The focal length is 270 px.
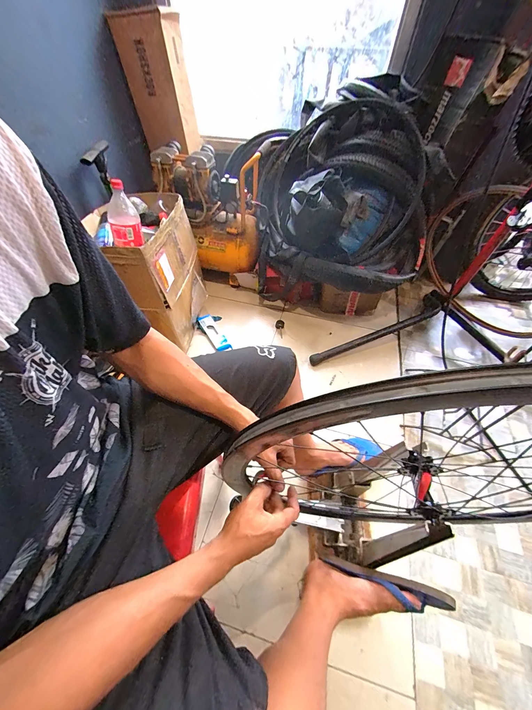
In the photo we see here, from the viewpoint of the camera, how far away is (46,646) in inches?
9.71

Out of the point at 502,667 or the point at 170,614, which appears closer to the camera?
the point at 170,614

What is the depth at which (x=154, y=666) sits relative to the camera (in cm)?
29.3

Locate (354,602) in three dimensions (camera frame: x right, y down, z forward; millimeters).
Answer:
(186, 518, 561)

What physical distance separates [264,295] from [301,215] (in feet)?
1.399

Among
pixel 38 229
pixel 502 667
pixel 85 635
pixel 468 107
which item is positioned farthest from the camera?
pixel 468 107

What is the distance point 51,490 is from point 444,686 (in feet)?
3.210

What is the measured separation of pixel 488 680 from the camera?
25.21 inches

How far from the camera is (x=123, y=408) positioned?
17.03 inches

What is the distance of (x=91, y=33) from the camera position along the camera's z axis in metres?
0.971

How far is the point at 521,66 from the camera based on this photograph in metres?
0.831

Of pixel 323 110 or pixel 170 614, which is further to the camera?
pixel 323 110

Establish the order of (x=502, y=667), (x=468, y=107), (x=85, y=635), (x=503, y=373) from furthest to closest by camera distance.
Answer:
(x=468, y=107) > (x=502, y=667) > (x=85, y=635) > (x=503, y=373)

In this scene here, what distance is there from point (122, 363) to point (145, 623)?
0.308 metres

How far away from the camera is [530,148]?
1.930 ft

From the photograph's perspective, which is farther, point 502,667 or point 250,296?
point 250,296

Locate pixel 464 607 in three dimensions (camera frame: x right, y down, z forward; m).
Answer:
(0.534, 0.679, 0.719)

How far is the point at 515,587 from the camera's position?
2.448ft

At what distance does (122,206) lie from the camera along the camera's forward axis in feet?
2.692

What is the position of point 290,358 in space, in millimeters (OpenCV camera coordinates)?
(52, 7, 565)

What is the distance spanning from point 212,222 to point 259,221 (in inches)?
9.14

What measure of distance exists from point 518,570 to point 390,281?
1.034 meters

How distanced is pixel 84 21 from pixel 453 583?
2177 mm
